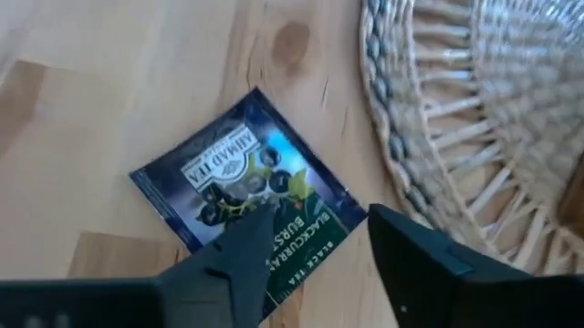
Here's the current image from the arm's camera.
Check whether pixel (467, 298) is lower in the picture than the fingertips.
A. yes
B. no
A.

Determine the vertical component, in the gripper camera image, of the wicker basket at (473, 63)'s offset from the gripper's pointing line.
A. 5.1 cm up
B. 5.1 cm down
A.

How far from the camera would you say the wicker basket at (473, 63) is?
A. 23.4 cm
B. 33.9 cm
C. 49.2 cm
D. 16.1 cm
D.

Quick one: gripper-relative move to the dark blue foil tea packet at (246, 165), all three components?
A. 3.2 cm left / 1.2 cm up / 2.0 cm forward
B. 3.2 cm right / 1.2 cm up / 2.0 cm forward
A.

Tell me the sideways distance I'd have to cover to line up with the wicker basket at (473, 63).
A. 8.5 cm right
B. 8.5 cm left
A.

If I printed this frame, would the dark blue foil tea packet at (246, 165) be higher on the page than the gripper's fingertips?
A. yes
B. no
A.

